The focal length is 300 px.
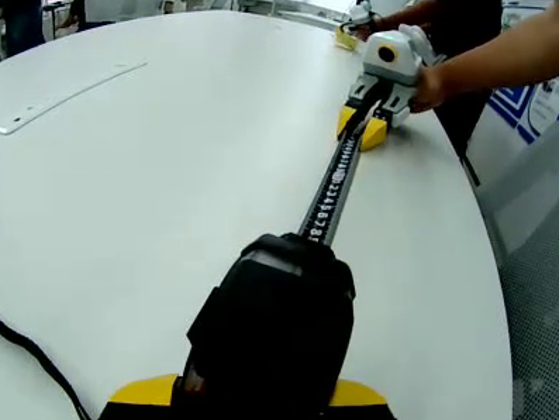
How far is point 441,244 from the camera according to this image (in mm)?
250

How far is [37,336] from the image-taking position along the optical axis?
0.369ft

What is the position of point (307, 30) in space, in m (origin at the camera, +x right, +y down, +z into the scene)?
(0.151, -0.898, 1.282)

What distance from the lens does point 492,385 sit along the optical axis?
0.149 meters

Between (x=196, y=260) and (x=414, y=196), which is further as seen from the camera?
(x=414, y=196)

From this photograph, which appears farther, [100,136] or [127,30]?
[127,30]

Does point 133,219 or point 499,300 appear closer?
point 133,219

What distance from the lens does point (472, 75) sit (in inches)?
13.97

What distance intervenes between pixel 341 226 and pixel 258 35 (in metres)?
0.850

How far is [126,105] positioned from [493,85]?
1.745 feet

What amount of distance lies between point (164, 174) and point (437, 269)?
0.799ft

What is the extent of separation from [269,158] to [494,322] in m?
0.259

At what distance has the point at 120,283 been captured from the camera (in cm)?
15.3

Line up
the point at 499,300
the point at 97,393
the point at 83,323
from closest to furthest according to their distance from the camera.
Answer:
1. the point at 97,393
2. the point at 83,323
3. the point at 499,300

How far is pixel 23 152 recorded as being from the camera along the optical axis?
222 millimetres

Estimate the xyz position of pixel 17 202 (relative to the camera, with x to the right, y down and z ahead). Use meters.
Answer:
(-0.215, -0.014, 0.175)

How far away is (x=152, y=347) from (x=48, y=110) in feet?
1.178

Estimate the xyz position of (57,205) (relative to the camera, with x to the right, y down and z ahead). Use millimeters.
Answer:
(-171, -9, 184)

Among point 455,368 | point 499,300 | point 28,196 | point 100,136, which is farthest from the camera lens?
point 100,136

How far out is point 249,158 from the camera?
0.276m

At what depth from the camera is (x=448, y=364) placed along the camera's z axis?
0.159 metres

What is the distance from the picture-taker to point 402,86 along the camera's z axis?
0.364 metres

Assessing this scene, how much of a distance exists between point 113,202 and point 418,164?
35.8 centimetres
